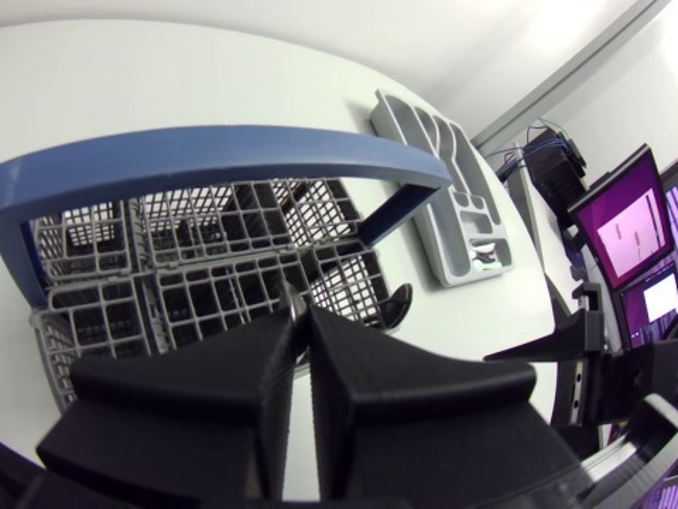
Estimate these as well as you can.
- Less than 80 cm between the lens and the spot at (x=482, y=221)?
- Yes.
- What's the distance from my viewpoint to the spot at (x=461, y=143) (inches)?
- Approx. 26.8 in.
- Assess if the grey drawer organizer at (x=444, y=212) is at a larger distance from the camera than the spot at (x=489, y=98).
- No.
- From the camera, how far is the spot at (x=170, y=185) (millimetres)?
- Approx. 71 mm.
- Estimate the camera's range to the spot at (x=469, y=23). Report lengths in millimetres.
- Approx. 640 mm.
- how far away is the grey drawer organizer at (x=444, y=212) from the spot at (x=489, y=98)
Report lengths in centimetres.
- Approx. 83.8 cm.
